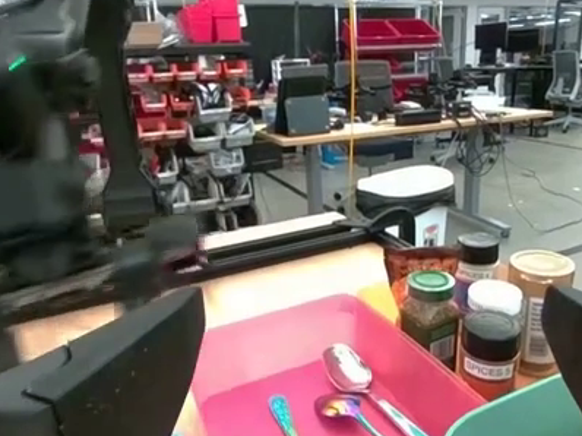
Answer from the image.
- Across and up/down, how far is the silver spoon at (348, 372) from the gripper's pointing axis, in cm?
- To center the silver spoon at (348, 372) on the tool axis, the gripper moves 1.0 cm to the right and 24.0 cm down.
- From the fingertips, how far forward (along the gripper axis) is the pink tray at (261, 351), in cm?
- The pink tray at (261, 351) is 30.6 cm ahead.
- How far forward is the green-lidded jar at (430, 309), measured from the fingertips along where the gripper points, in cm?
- 27.7 cm more.
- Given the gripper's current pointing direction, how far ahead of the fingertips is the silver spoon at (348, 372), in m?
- It's 0.285 m.
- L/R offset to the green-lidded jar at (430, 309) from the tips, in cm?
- For the green-lidded jar at (430, 309): 8.2 cm to the right.
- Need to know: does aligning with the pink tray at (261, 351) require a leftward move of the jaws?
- yes
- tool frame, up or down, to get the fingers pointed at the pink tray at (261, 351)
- In gripper coordinates, pointing straight at the pink tray at (261, 351) requires the gripper to move down.
